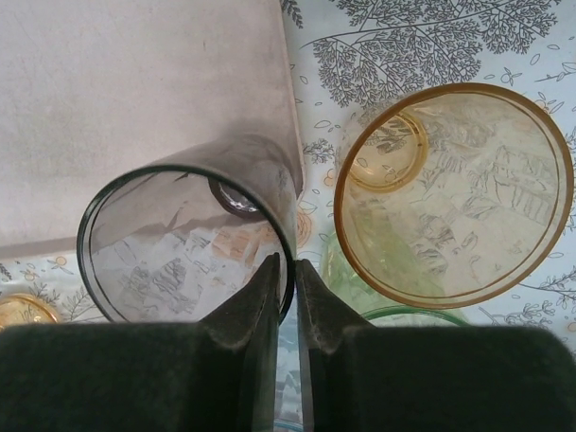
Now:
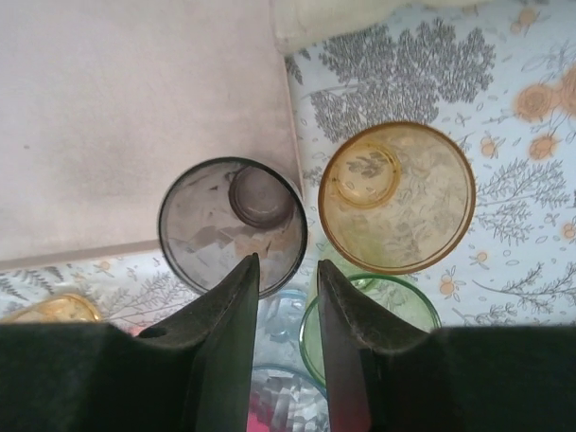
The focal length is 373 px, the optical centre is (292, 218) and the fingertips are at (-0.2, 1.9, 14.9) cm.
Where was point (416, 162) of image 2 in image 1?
[452, 133]
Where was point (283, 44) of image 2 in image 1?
out of view
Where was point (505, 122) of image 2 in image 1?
[566, 80]
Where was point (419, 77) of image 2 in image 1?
[458, 17]
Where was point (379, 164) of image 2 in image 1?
[400, 135]
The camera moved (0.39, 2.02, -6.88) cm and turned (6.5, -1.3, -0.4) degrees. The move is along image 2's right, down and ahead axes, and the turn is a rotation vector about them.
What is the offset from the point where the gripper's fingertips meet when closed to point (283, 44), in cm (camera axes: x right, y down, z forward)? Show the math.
Match in image 1: out of view, so can't triangulate
Depth ≈ 26.6 cm
Right of the camera = (x - centre x) × depth / focal length = (283 - 292) × 26.6 / 373 = -0.6 cm
Down from the camera = (y - centre y) × depth / focal length = (44 - 218) × 26.6 / 373 = -12.4 cm
From the fingertips = (right, down, depth) - fingertips = (-0.6, -12.4, 26.6) - (-0.2, 1.9, 14.9) = (-0.4, -14.3, 11.7) cm
Would closing now pinch that exact spot? no
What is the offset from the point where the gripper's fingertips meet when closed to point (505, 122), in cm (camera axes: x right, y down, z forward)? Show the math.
Match in image 1: (566, 80)
Lens distortion: small
Without the rotation = (566, 80) rotated by (-6.5, 1.3, 0.4) degrees = (570, 126)
Shift in x = 570 - 505 = 65 px
Pixels from centre = 570 - 292 = 278 px
Depth = (focal length × move right - pixels from centre × move ahead) / shift = (373 × 0.39 - 278 × (-6.88)) / 65 = (145.47 - (-1912.64)) / 65 = 2058.11 / 65 = 31.7 cm
Right of the camera ≈ 18.3 cm
Down from the camera ≈ -8.2 cm
From the fingertips = (right, down, depth) - fingertips = (18.3, -8.2, 31.7) - (-0.2, 1.9, 14.9) = (18.5, -10.1, 16.8) cm
Would closing now pinch that exact spot? no
